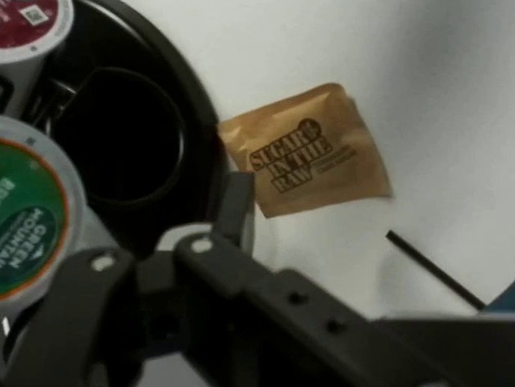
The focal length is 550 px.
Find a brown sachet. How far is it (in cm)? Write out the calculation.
Pixel: (298, 141)
Edges: (283, 100), (322, 206)
Size in pixels = sqrt((322 - 283)^2 + (206 - 100)^2) = 113 px
Physical size ≈ 4.8 cm
Distance from the camera = focal length * physical size / size in pixels = 550 * 4.8 / 113 = 23.4 cm
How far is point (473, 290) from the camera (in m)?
0.220
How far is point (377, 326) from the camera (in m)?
0.085
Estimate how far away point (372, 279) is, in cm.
23.5
